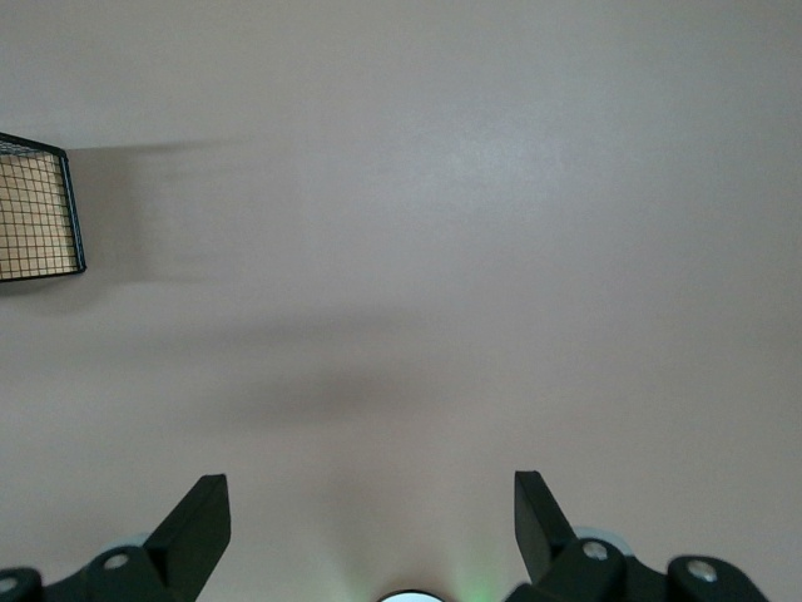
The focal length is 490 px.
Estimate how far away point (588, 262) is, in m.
0.62
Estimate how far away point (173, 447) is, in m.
0.68
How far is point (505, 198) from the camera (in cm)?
60.9
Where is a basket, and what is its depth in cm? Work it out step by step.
Position in the image: (38, 207)
Edges: (43, 143), (43, 277)
Apparent span = 277 - 143 = 134 px
Physical span ≈ 16.7 cm
Distance from the camera = focal length · physical span / apparent span = 490 · 16.7 / 134 = 61.1 cm
